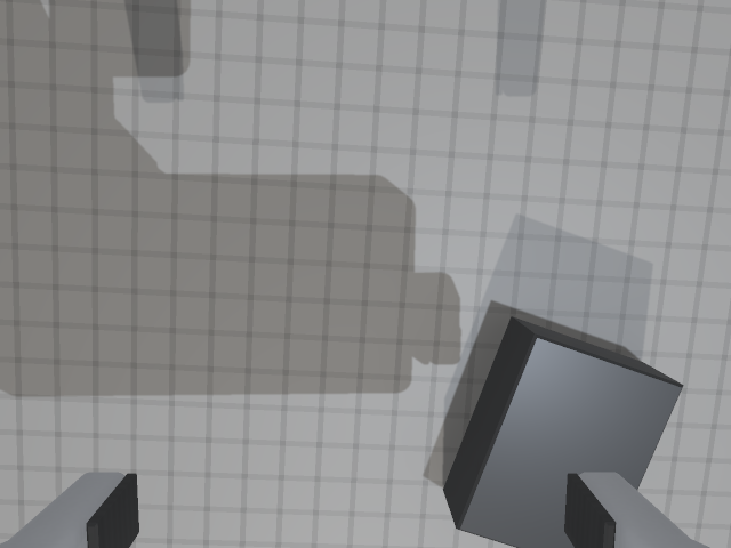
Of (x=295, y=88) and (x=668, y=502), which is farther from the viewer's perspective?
(x=668, y=502)

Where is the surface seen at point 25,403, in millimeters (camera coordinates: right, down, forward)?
(-107, 41, 181)

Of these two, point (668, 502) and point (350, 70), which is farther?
point (668, 502)

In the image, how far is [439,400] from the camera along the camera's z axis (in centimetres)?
18.7

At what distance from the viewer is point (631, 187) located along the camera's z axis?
0.179m

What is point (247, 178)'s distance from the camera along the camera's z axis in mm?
174

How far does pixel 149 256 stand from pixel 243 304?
3.2cm

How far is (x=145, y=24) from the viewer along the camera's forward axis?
0.167 meters

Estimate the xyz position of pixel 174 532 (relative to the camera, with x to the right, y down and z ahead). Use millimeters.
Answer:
(-63, 85, 190)

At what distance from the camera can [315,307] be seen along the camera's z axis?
0.593 ft

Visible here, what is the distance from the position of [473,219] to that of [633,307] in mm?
59

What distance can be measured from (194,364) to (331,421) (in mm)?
47

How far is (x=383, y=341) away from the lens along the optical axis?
18.3 cm

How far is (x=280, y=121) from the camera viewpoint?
0.172 m

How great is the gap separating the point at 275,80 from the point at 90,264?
0.259 feet

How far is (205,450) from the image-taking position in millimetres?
186
